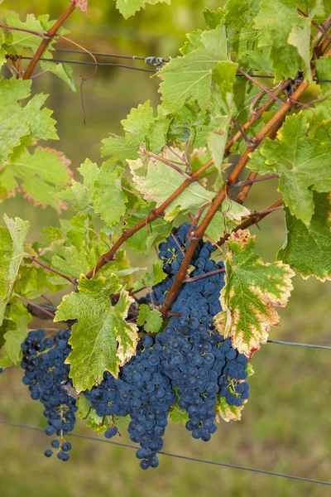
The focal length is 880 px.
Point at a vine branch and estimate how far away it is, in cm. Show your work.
Location: (254, 219)
Opposite edges: (218, 242), (282, 200)
Size in pixels = √((282 - 218)² + (242 - 200)²) = 77 px
Actual size ≈ 9.8 cm
Depth = focal length × actual size / size in pixels = 880 × 9.8 / 77 = 112.0 cm
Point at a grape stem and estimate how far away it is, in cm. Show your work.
Location: (179, 190)
Opposite edges: (87, 277), (289, 79)
Size in pixels = √((289 - 87)² + (277 - 79)²) = 283 px
Actual size ≈ 34.5 cm
Depth = focal length × actual size / size in pixels = 880 × 34.5 / 283 = 107.3 cm
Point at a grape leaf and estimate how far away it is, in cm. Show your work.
Location: (251, 294)
Opposite edges: (247, 355), (254, 236)
Size in pixels = √((254 - 247)² + (355 - 236)²) = 119 px
Actual size ≈ 14.1 cm
Depth = focal length × actual size / size in pixels = 880 × 14.1 / 119 = 104.3 cm
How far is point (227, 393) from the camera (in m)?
1.126
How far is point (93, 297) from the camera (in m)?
1.077
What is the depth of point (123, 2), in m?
1.156
